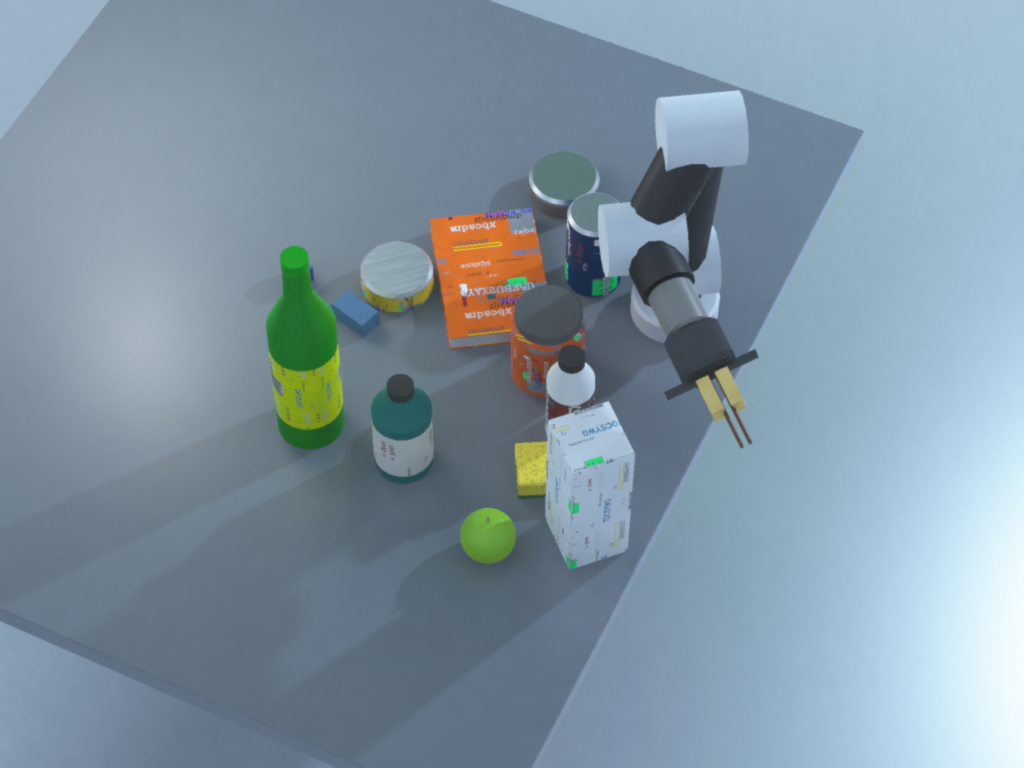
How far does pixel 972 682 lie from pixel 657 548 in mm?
462

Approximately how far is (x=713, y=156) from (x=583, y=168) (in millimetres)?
454

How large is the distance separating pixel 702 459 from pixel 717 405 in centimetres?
101.2

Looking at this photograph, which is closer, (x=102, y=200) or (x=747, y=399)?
(x=102, y=200)

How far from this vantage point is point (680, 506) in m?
3.58

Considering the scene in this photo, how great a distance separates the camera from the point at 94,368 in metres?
2.96

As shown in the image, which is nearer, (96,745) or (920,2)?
(96,745)

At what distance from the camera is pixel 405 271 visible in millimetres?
3005

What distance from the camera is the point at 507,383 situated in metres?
2.96

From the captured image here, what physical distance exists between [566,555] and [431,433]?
7.95 inches

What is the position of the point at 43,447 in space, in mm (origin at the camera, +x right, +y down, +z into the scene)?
(-529, 72, 2900)

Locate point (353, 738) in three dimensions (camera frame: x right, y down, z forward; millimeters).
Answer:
(-166, 371, 2688)

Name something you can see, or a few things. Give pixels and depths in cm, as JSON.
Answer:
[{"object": "box", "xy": [589, 485], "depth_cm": 268.4}, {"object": "book", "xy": [485, 272], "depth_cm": 302.2}]

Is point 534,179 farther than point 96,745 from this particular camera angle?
No

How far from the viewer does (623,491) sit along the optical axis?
2.72 meters

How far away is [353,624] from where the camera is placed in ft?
9.08

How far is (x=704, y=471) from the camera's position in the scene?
361.1 centimetres

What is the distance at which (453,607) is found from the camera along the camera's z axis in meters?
2.78
